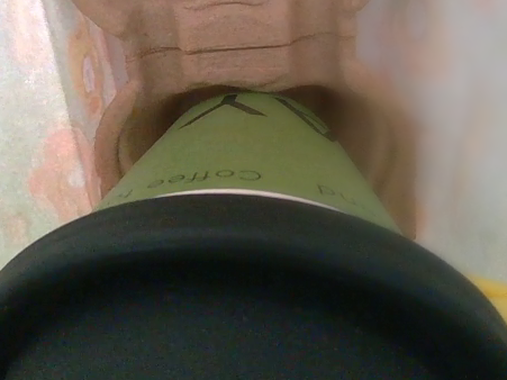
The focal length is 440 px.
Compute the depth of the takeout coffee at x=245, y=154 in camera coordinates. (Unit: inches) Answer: 3.4 inches.
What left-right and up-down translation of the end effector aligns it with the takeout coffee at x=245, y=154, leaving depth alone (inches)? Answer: Right 0.2 inches, up 1.1 inches.
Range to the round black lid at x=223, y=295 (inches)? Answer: 2.2 inches.
